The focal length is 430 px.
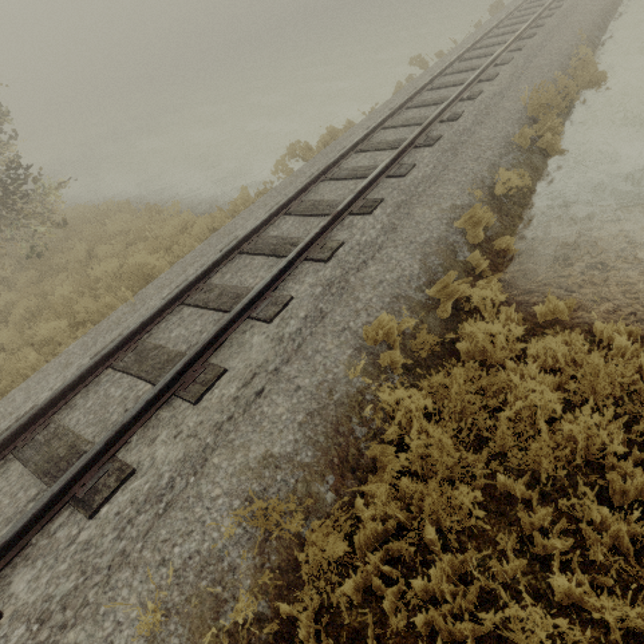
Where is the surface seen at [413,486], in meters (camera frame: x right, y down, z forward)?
(0.82, 1.44, 3.85)

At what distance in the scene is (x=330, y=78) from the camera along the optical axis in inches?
1004

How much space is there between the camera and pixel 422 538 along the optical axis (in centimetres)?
385

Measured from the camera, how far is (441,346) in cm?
529

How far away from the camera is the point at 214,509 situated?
4156mm

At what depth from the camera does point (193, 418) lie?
493 cm

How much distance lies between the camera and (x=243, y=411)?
494cm

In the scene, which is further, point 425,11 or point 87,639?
point 425,11

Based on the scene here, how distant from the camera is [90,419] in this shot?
5.54m

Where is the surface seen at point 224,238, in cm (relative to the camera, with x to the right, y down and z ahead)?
(-199, -174, 889)

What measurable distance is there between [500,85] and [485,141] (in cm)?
340

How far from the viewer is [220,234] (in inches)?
359

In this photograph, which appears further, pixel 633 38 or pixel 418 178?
pixel 633 38

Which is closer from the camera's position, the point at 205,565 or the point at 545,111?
the point at 205,565

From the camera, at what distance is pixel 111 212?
14.2m

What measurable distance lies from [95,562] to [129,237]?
353 inches

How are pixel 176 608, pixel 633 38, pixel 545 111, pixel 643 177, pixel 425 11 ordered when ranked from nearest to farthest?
pixel 176 608 → pixel 643 177 → pixel 545 111 → pixel 633 38 → pixel 425 11

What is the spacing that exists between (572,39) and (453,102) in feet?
19.9

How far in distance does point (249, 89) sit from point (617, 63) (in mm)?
25119

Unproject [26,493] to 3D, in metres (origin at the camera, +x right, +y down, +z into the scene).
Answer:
(-3.17, 1.82, 4.95)

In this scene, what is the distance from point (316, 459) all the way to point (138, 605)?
71.4 inches

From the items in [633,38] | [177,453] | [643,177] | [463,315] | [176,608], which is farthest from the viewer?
[633,38]

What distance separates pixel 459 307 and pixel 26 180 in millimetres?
11056
